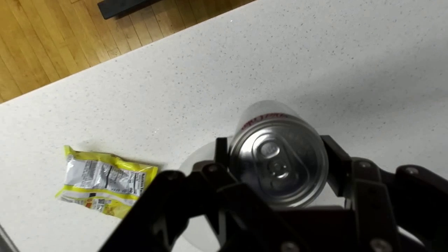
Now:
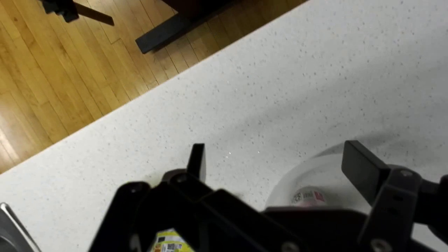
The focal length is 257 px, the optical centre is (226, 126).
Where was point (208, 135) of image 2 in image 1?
[140, 112]
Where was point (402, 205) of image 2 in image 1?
on the gripper
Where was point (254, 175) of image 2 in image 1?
[178, 149]
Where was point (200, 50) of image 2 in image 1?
[164, 24]
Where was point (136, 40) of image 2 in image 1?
[98, 4]
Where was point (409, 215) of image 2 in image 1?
on the gripper
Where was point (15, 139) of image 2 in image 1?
out of view
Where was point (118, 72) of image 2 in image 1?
[78, 35]
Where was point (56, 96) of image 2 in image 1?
[8, 50]
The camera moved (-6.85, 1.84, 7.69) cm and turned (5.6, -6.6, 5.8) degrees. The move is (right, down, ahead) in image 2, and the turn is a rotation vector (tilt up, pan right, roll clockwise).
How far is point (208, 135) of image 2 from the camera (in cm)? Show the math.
Match in image 1: (140, 112)
Lens distortion: small
Corrected for the turn = (140, 112) rotated by (-5.6, 6.6, -5.8) degrees = (172, 144)
Disparity in x = 172 - 208 = -36 px
Pixels from centre = 172 - 226 = -54 px
Depth = (focal length * move right - pixels from centre * move ahead) / disparity = (257 * (-6.85) - (-54) * 7.69) / (-36) = (-1760.45 - (-415.26)) / (-36) = -1345.19 / (-36) = 37.4 cm
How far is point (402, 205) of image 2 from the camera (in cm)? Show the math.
Match in image 1: it moves with the camera, so can't triangulate
Estimated depth: about 9.0 cm
